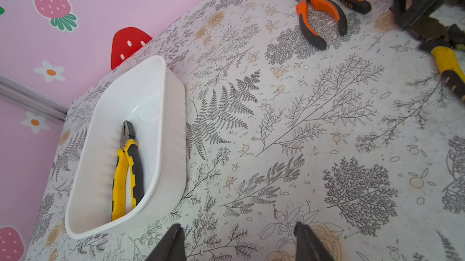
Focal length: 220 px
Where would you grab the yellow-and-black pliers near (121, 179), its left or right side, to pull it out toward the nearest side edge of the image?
left
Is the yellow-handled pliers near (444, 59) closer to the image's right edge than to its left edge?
yes
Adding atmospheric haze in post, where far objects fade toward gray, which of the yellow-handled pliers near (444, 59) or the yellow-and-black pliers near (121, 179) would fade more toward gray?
the yellow-and-black pliers
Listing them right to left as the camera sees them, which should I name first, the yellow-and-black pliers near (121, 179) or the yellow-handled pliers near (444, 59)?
the yellow-handled pliers
